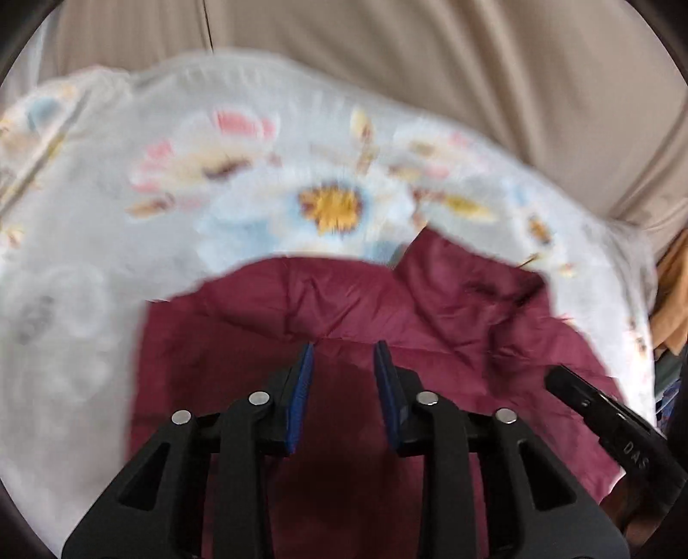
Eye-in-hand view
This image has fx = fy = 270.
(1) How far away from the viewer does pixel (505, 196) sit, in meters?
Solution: The range from the camera to pixel (505, 196) is 0.321 meters.
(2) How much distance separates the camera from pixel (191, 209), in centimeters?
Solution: The range from the camera to pixel (191, 209) is 23.0 centimeters.
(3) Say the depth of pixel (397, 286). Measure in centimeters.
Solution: Pixel (397, 286) lies at roughly 20.2 centimeters from the camera.
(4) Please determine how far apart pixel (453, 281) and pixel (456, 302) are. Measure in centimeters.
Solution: The distance from pixel (453, 281) to pixel (456, 302) is 1.8 centimeters.
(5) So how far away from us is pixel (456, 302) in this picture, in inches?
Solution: The distance between the lens and pixel (456, 302) is 8.3 inches.
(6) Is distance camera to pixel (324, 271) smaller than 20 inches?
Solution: yep
